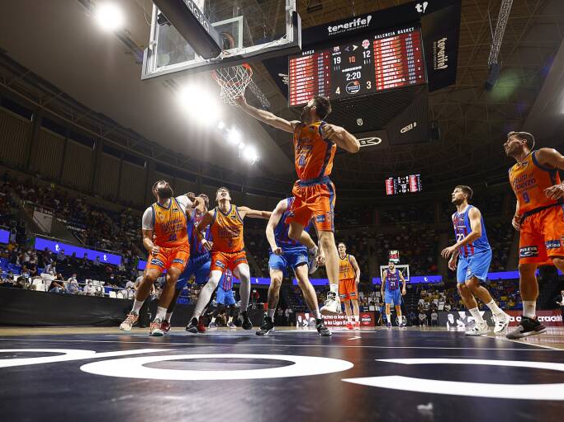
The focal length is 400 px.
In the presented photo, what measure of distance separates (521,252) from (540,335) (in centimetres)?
129

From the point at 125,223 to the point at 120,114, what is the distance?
19.4ft

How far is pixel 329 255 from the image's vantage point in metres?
3.42

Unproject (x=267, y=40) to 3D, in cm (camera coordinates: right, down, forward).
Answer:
(-22, -254, 592)

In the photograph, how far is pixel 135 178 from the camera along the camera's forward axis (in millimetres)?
22884

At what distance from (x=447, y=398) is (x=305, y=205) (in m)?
2.84

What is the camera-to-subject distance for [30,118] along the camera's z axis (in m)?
18.3

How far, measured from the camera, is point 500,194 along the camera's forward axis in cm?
2694

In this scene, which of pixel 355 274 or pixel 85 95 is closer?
pixel 355 274

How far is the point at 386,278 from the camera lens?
12.0 meters

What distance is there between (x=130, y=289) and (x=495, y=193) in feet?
81.8

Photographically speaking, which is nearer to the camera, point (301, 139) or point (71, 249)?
point (301, 139)

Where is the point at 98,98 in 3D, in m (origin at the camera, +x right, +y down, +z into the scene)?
(-7.56, -4.65, 16.26)

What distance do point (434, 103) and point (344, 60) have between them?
12863 millimetres

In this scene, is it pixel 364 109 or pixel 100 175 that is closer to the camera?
pixel 364 109

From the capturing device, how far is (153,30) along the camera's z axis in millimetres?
6577

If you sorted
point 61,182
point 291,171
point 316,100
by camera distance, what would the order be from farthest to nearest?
point 291,171
point 61,182
point 316,100

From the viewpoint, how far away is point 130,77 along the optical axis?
14.4 m

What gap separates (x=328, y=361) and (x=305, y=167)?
2.32 m

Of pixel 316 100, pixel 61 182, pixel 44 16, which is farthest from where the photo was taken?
pixel 61 182

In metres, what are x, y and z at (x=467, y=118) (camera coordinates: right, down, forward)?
(9.78, -4.89, 21.08)

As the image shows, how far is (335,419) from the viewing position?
64cm

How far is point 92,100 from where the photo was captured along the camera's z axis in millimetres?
16455
